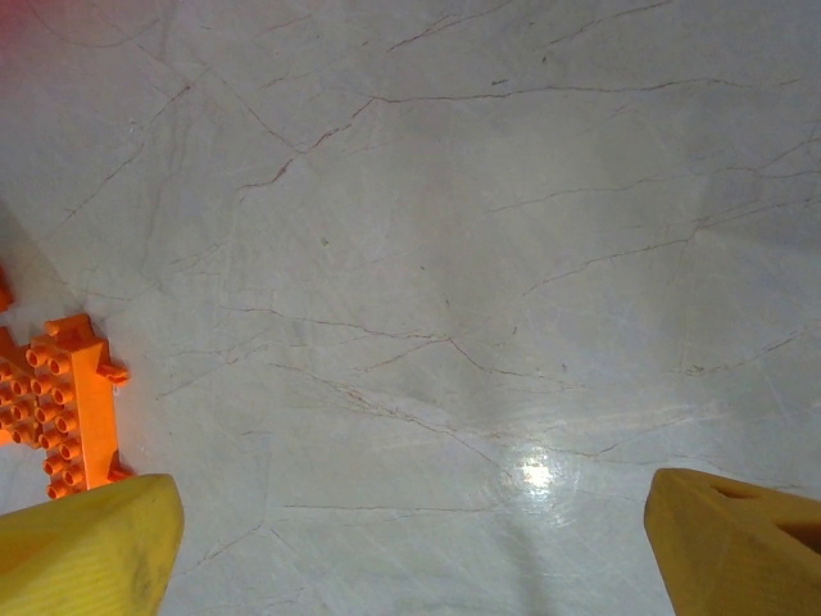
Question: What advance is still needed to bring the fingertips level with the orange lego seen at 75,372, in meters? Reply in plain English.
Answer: In the pointing direction, the distance still to close between the jaws and the orange lego seen at 75,372 is 0.137 meters.

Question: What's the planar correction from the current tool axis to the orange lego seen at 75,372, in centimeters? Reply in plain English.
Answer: The alignment correction needed for the orange lego seen at 75,372 in the end effector's frame is 16.3 centimeters left and 6.3 centimeters down.

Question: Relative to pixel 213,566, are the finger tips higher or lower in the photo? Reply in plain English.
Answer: In the photo, the finger tips appear higher than pixel 213,566.

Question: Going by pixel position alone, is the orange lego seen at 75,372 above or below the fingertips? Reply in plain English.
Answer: In the image, the orange lego seen at 75,372 is above the fingertips.

